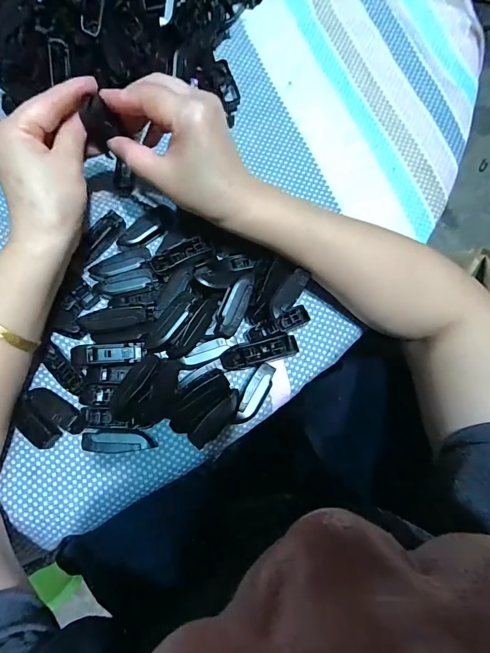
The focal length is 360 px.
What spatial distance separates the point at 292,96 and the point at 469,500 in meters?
0.41

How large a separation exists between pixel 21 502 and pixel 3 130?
10.46 inches

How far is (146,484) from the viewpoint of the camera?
0.28m

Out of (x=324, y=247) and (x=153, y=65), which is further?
(x=153, y=65)

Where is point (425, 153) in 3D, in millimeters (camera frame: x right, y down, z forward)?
(183, -176, 397)

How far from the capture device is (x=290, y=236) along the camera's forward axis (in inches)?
11.26

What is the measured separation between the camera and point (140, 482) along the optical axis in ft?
0.92

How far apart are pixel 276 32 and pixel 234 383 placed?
0.40m

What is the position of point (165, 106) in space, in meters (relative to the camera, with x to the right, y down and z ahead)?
(-0.053, -0.141, 0.241)

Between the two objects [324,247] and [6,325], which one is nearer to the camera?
[6,325]

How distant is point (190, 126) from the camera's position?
0.808ft

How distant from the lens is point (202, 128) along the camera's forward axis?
248mm

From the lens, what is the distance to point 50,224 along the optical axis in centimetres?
23.3

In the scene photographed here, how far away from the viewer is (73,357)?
0.28 meters

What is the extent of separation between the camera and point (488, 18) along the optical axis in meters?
2.10

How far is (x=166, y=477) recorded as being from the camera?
0.29 m

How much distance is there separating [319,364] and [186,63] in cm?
32.6

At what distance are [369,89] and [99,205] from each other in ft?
1.03

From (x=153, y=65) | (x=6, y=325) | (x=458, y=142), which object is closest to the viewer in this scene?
(x=6, y=325)

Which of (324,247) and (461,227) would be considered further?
(461,227)

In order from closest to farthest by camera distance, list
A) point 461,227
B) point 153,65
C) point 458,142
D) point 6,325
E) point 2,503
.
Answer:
point 6,325, point 2,503, point 153,65, point 458,142, point 461,227

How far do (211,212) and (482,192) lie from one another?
1624 mm

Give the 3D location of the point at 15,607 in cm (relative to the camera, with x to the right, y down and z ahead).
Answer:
(-13.0, 15.9, 18.8)
